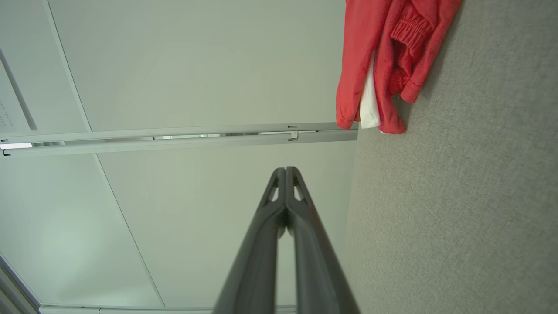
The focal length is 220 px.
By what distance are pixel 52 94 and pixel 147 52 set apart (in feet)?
1.257

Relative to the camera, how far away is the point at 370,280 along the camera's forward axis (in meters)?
0.324

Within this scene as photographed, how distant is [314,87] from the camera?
2.309 ft

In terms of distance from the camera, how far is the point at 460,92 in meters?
0.153

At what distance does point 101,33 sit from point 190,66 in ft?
0.929

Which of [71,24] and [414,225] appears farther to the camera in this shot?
[71,24]

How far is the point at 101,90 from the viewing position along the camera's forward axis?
69.4cm

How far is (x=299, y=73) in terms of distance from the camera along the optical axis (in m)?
0.687

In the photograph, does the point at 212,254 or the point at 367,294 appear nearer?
the point at 367,294

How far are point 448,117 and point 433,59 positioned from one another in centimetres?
4.9

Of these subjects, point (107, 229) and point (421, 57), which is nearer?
point (421, 57)

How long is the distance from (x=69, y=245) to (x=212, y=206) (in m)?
0.745

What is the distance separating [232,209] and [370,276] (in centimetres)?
64.4

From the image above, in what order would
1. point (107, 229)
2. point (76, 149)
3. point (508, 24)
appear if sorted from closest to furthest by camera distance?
point (508, 24)
point (76, 149)
point (107, 229)

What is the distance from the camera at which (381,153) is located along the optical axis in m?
0.265

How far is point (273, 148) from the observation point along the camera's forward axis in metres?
0.775

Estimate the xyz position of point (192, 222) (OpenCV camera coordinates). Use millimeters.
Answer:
(-370, 284, 897)

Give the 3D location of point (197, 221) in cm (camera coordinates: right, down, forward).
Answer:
(-34.5, 28.2, 89.6)

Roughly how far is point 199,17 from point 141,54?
22.0 centimetres

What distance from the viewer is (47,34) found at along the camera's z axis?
0.627 meters

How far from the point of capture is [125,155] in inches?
30.84

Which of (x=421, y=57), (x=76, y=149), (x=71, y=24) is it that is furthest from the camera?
(x=76, y=149)

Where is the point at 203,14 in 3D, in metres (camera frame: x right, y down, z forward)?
(-0.225, -0.410, 0.623)
